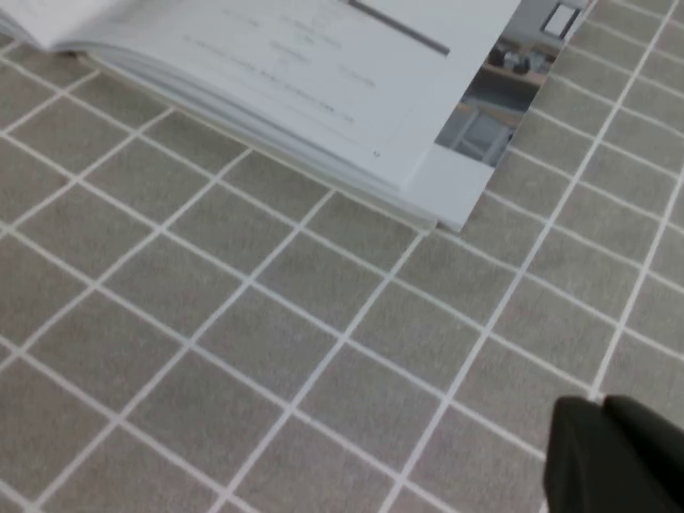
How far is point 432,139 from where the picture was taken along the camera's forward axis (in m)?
0.328

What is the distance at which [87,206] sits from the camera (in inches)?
11.52

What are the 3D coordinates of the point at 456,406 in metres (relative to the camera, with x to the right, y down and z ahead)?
(0.047, 0.054, 0.259)

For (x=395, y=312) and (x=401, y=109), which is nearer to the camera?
(x=395, y=312)

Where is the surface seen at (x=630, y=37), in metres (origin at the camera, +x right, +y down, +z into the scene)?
(0.194, -0.156, 0.436)

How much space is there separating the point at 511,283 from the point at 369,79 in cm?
13.2

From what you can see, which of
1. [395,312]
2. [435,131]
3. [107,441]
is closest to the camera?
[107,441]

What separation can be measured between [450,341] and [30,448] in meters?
0.165

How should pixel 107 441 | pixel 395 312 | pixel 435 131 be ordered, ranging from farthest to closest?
pixel 435 131 > pixel 395 312 > pixel 107 441

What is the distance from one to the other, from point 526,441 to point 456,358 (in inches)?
1.65

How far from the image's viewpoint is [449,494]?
0.238 metres

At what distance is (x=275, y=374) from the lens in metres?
0.256

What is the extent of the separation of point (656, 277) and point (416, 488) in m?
0.163

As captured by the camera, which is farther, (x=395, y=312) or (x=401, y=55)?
(x=401, y=55)

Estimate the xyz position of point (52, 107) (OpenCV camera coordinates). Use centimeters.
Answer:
(-14.3, -8.2, 32.7)

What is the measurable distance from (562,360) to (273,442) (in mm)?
128

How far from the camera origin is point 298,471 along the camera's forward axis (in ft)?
0.773

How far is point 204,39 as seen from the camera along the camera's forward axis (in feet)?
1.112

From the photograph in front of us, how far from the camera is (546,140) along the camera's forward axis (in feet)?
1.188

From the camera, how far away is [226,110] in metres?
0.322

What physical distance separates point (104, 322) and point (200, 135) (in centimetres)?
11.5

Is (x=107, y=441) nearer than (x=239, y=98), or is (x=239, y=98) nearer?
(x=107, y=441)

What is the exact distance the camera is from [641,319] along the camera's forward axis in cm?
29.6
